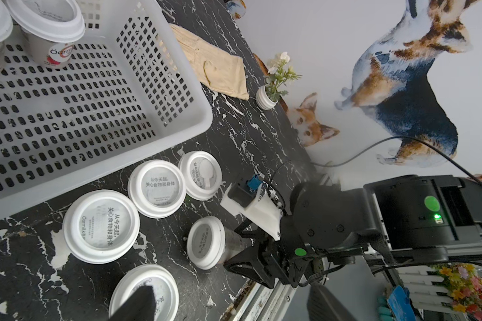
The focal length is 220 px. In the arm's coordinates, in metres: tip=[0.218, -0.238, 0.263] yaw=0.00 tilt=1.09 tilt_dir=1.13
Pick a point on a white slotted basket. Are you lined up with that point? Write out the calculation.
White slotted basket: pixel (30, 131)
Spot straight below the gripper: (120, 292)
Error right in the picture ≈ -0.124 m
Error up in the picture ≈ 0.166 m
Picture right, in the arm's axes = (cos(yaw), sin(yaw)) = (cos(0.00), sin(0.00)) = (1.000, 0.000)
Picture up, in the arm's axes = (-sin(yaw), cos(yaw)) = (0.000, 1.000)
Move = error right × picture right + error up × picture up = -0.124 × (1.000, 0.000) + 0.166 × (0.000, 1.000) = (-0.124, 0.166) m
New position = tip + move = (0.218, -0.238) + (-0.124, 0.166) = (0.094, -0.072) m
Distance to move = √((-0.124)² + 0.166²) = 0.207 m
Lined up (within 0.02 m)? 0.207 ≥ 0.02, so no
